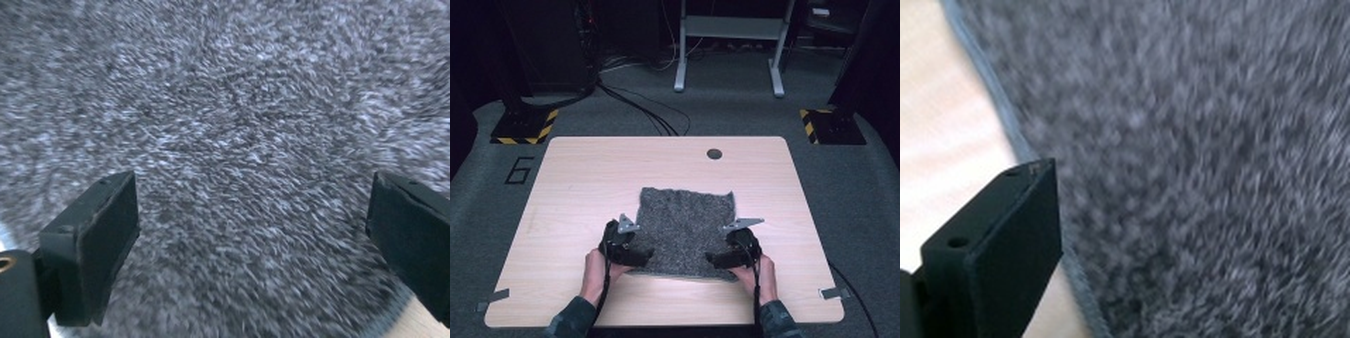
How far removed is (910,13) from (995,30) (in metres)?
0.033

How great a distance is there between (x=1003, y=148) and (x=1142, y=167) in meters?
0.045

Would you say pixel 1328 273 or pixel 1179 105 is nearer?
pixel 1328 273

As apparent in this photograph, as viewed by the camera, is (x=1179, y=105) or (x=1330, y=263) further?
(x=1179, y=105)

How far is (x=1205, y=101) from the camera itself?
146mm

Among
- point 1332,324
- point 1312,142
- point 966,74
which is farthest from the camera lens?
point 966,74

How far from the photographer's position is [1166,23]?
160 millimetres

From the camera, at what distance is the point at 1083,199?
0.136 meters

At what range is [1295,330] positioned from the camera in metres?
0.114

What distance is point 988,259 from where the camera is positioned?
0.070m

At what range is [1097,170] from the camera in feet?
0.457

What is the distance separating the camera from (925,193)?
0.467 feet

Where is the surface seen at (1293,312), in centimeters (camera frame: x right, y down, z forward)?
(4.6, 3.9, 11.6)

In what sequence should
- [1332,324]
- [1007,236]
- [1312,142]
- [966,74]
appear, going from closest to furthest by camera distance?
[1007,236], [1332,324], [1312,142], [966,74]

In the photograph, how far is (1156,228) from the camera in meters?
0.130

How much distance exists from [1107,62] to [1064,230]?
60mm

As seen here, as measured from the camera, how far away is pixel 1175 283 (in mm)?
123

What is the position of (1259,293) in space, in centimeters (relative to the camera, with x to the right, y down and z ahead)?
(3.7, 3.5, 11.9)

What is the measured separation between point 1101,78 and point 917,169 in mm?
64

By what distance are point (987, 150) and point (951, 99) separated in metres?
0.024

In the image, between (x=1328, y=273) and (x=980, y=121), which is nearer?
(x=1328, y=273)

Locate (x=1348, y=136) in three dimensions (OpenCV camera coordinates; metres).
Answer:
(0.072, -0.011, 0.135)

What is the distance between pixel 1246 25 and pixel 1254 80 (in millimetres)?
24
